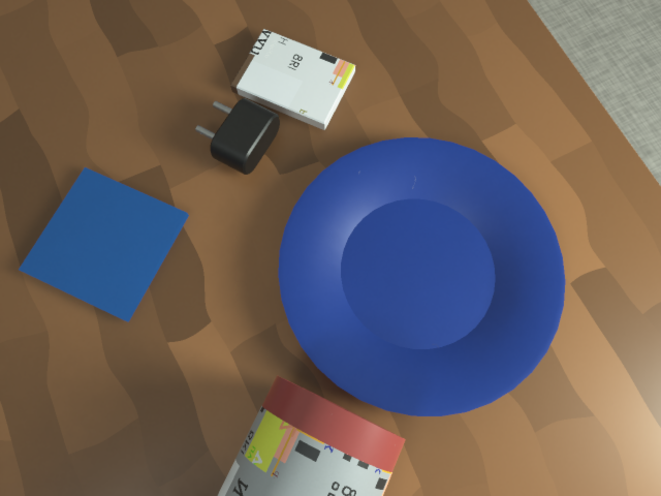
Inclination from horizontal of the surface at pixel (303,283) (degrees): 16
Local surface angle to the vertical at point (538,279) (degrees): 74
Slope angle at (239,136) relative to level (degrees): 0
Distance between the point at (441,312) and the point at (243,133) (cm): 15.1
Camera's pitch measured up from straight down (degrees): 16
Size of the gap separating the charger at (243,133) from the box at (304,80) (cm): 0.8
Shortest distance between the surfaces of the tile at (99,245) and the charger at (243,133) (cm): 3.6
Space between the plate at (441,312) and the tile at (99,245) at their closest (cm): 6.0
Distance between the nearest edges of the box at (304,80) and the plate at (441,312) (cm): 2.8
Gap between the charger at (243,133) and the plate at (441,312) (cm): 3.7
